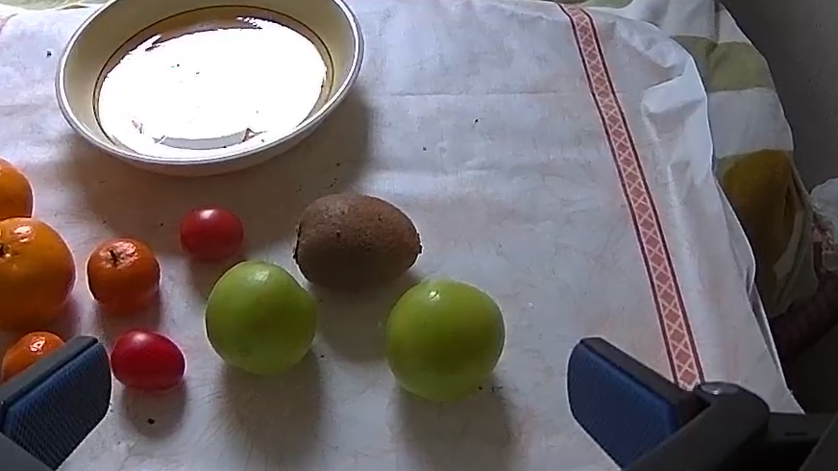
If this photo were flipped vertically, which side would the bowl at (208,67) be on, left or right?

left

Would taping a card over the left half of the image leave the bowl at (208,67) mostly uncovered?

no

